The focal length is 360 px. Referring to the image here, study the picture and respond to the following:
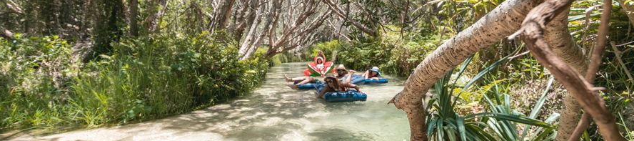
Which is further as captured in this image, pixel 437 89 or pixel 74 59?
pixel 74 59

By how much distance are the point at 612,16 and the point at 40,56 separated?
23.4ft

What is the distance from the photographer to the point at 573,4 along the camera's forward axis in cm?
339

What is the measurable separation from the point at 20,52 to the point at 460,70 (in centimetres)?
594

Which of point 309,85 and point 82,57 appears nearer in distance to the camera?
point 82,57

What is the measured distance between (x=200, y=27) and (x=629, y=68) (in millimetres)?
8115

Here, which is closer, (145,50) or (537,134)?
(537,134)

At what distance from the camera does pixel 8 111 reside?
4688 mm

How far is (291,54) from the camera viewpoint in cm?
2750

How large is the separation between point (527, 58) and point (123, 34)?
21.6 feet

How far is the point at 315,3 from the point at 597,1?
917cm

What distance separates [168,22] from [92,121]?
3.92m

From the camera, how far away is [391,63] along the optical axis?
12.7 meters

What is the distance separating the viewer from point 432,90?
795cm

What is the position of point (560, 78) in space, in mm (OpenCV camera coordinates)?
(447, 14, 660)

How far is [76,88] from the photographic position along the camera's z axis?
5.09 meters

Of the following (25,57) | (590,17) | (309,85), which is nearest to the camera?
(590,17)

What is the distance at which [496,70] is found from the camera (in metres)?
5.11

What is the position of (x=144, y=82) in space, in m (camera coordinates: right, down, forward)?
(-2.71, 0.19, 5.64)

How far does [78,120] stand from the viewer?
16.4 feet

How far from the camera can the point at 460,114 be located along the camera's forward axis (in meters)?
4.65

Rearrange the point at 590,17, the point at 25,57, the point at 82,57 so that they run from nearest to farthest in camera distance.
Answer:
the point at 590,17 → the point at 25,57 → the point at 82,57

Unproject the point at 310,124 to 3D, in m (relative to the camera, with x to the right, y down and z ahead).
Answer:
(-0.10, 0.81, 5.34)
